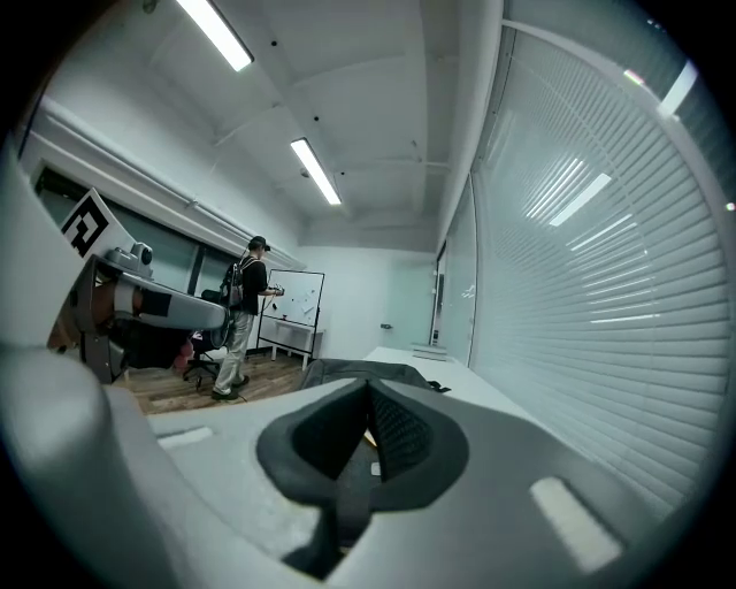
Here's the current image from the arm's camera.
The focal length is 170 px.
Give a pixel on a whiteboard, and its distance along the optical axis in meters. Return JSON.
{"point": [294, 298], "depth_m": 2.92}
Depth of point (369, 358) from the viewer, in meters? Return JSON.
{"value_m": 0.93}
